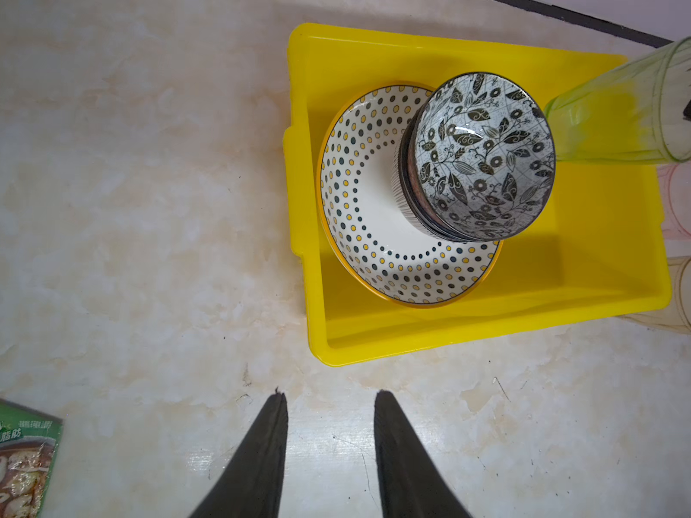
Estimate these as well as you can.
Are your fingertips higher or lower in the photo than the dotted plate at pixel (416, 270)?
The fingertips are lower in the photo.

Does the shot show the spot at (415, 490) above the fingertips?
No.

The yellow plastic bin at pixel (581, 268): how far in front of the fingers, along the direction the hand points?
Along the gripper's pointing direction, the yellow plastic bin lies ahead of the fingertips by 24.4 centimetres.

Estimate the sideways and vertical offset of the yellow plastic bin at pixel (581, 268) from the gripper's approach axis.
The in-plane displacement from the gripper axis to the yellow plastic bin at pixel (581, 268) amounts to 31.6 centimetres to the right and 9.5 centimetres down.

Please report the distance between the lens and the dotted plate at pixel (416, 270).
The dotted plate has a depth from the camera of 29.5 centimetres.

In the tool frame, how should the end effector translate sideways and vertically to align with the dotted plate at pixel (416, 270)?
To center the dotted plate at pixel (416, 270) on the tool axis, the gripper moves 9.3 centimetres to the right and 6.4 centimetres down.

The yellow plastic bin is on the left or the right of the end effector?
To grasp the yellow plastic bin, the jaws have to slide right.

